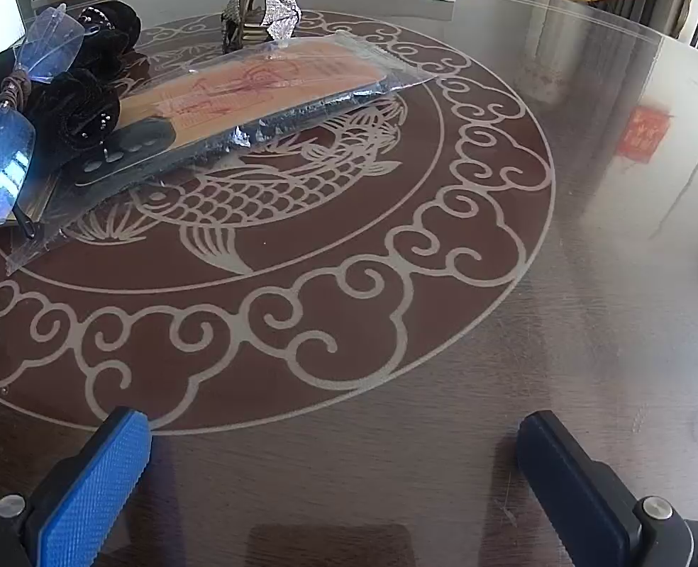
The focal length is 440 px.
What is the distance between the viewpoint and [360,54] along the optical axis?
0.218 meters

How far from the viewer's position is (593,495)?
72mm

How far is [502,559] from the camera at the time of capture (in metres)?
0.094

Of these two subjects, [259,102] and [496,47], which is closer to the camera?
[259,102]

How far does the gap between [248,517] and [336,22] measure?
32.0 cm

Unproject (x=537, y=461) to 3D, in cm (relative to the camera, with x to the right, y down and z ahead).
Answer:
(4.9, 4.5, 9.8)

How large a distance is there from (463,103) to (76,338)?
0.705 feet

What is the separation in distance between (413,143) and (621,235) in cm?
10.4

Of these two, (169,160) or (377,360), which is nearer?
(377,360)

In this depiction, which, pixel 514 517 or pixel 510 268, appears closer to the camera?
pixel 514 517

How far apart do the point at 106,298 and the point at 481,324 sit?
0.128 metres

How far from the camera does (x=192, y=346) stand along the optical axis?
0.128 meters

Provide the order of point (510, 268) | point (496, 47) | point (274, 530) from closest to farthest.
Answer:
point (274, 530) < point (510, 268) < point (496, 47)

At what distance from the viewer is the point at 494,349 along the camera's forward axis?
132 millimetres

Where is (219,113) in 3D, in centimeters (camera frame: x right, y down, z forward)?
(-5.8, -7.8, 18.2)

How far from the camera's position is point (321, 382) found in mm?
124

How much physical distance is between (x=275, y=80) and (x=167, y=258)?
0.110 meters

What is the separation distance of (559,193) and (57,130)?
0.223 meters

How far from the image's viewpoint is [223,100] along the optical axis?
189 mm

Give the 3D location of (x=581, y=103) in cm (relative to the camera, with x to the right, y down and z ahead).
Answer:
(15.1, -11.5, 23.6)

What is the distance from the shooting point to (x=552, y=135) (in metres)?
0.208

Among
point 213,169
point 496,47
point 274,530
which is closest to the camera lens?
point 274,530

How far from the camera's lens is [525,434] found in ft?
0.351
